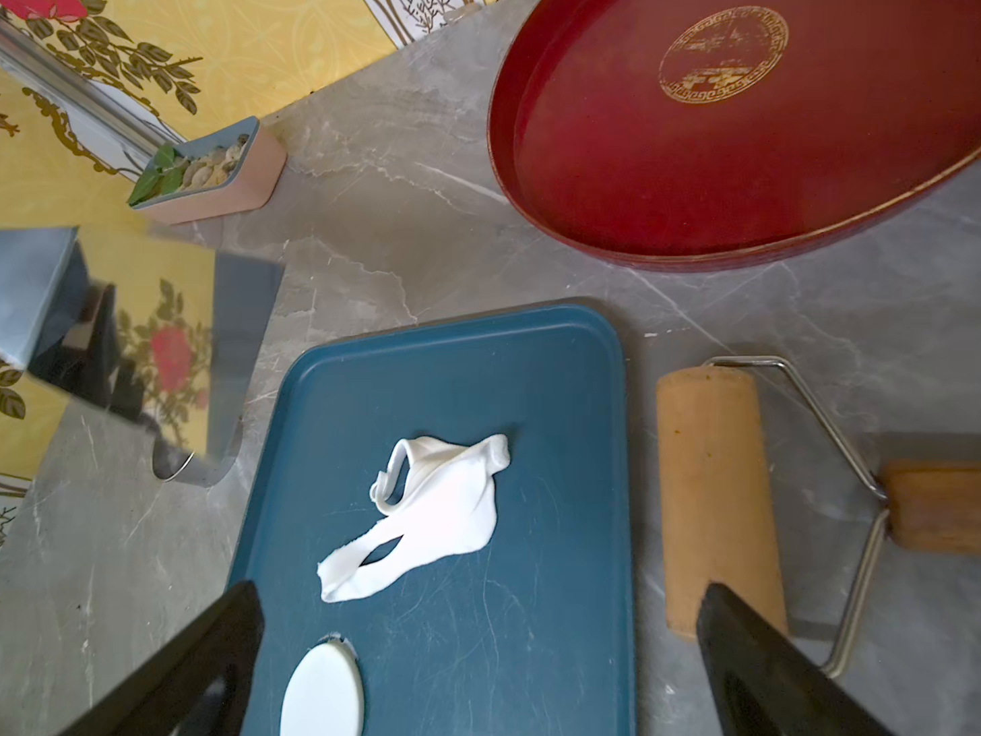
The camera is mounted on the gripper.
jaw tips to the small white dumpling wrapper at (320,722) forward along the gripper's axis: 7.4 centimeters
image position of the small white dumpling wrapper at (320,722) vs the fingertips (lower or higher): lower
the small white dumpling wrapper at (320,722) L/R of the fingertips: left
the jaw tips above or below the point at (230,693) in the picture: above
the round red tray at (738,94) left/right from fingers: 15.4 centimeters right
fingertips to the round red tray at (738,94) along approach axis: 24.0 centimeters
